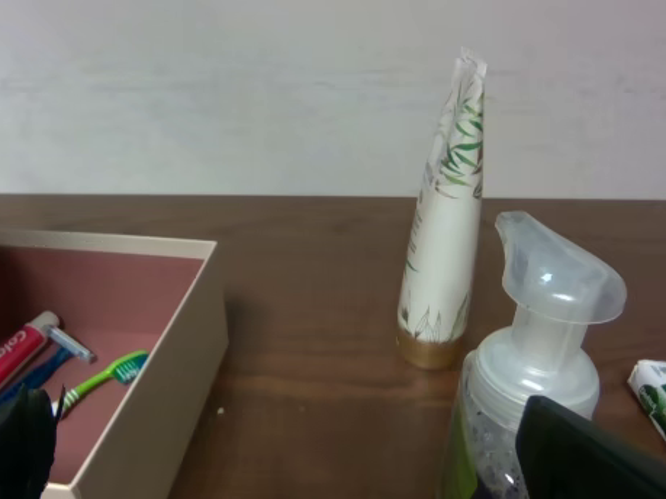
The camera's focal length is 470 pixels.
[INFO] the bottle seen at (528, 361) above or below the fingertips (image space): Above.
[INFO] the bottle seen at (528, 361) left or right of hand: Right.
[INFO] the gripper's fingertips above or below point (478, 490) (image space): Above.
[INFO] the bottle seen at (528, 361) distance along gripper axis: 2.4 inches.
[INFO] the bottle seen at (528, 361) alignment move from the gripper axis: 3.3 inches to the right / 1.1 inches down.
